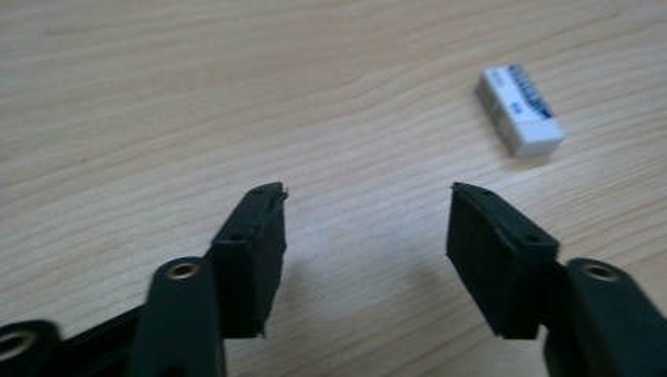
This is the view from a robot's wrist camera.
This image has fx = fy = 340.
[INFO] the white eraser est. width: 2 cm
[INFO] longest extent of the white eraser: 4 cm
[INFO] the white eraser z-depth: 13 cm
